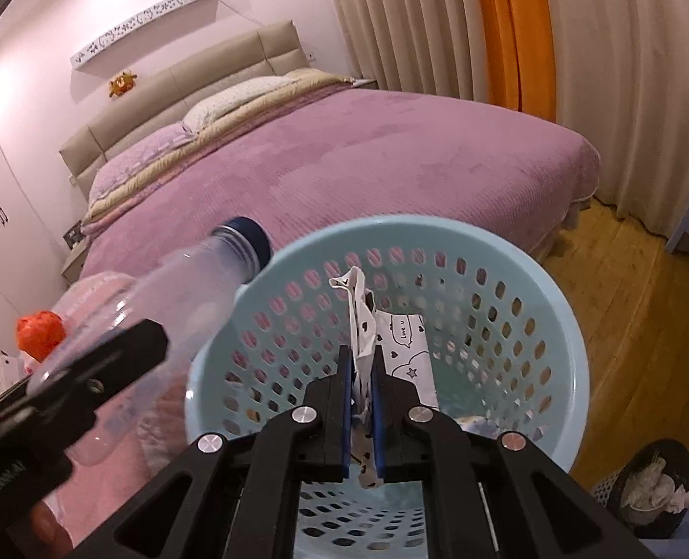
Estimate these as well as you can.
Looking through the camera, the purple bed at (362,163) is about seventy-four centimetres away.
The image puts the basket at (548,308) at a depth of sixteen centimetres.
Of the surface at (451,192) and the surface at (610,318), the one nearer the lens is the surface at (451,192).
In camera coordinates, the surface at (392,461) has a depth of seven centimetres.
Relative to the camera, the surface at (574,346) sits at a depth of fourteen centimetres.
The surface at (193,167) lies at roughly one hundred twenty-six centimetres from the camera.
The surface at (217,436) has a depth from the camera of seven centimetres.
